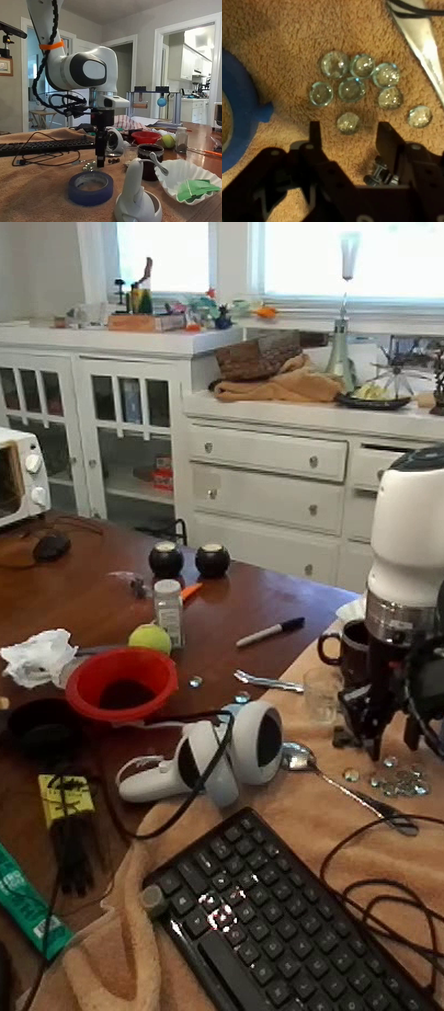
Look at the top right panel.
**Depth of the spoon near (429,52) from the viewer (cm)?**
about 15.9 centimeters

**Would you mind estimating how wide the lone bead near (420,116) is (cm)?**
about 1.8 centimeters

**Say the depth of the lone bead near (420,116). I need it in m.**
about 0.177 meters

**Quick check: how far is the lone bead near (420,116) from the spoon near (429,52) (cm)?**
about 4.9 centimeters

